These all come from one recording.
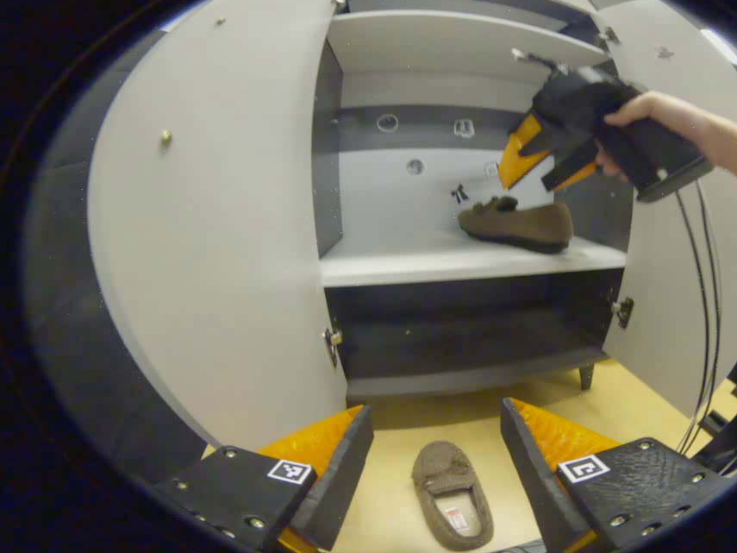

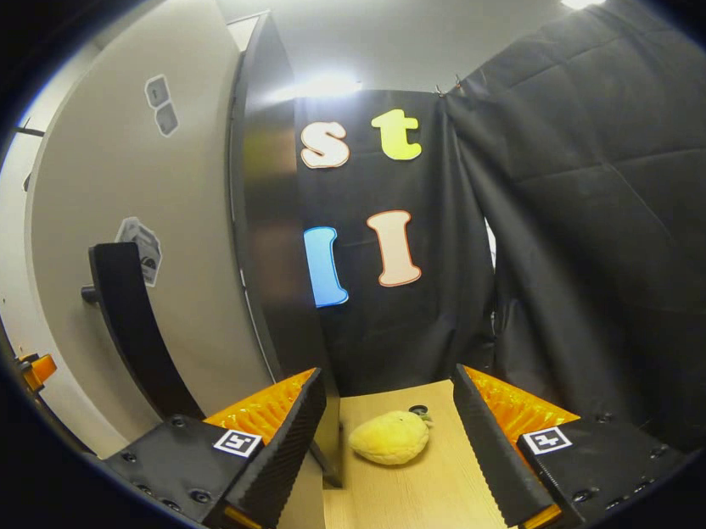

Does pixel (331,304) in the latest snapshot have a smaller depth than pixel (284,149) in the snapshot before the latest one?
No
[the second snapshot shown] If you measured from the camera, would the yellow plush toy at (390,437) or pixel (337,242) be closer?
yellow plush toy at (390,437)
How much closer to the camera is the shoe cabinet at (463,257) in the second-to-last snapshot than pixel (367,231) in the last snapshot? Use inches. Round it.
25
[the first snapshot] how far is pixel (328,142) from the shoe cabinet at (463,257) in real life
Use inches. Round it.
13
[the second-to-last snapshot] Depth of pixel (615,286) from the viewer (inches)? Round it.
13
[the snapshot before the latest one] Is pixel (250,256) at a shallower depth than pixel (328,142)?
Yes
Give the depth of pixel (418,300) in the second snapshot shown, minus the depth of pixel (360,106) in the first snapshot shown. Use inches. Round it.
21
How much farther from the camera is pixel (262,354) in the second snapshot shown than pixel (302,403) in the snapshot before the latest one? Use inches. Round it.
3
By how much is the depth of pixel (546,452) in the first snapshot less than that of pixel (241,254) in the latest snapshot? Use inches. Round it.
8
